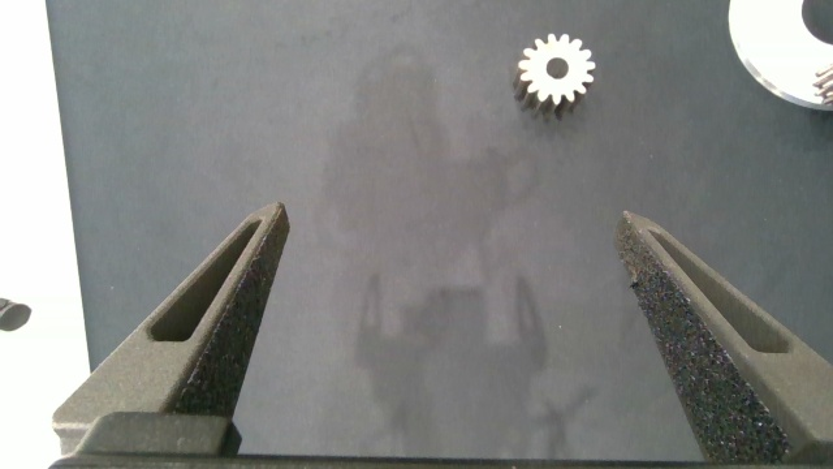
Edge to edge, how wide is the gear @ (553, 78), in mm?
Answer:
49mm
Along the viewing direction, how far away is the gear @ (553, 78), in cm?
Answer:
30.6cm
